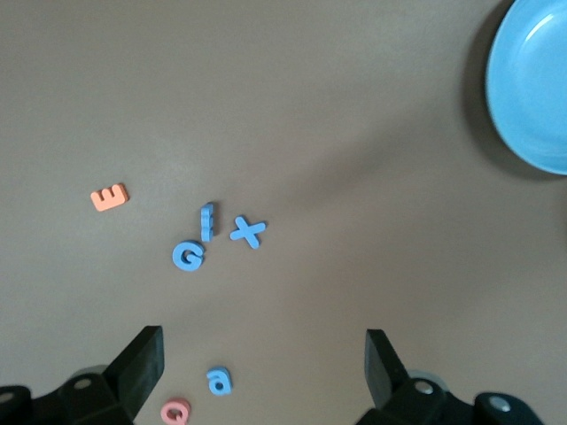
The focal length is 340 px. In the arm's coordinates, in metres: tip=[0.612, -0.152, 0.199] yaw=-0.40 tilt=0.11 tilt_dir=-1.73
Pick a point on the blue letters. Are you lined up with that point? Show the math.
Blue letters: at (187, 258)
Going straight down, the gripper lands at: (271, 237)
Gap right in the picture ≈ -0.089 m
Gap up in the picture ≈ -0.018 m
Picture right, in the arm's axes = (cos(yaw), sin(yaw)) = (cos(-0.40), sin(-0.40)) = (0.921, -0.389)
Picture up, in the arm's axes = (-sin(yaw), cos(yaw)) = (0.389, 0.921)
Move = gap right * picture right + gap up * picture up = -0.089 * (0.921, -0.389) + (-0.018) * (0.389, 0.921) = (-0.089, 0.018) m
Goal = tip + move = (0.612, -0.152) + (-0.089, 0.018) = (0.523, -0.134) m
Distance to move = sqrt((-0.089)^2 + 0.018^2) = 0.091 m
Lined up (within 0.02 m)? 0.091 >= 0.02, so no
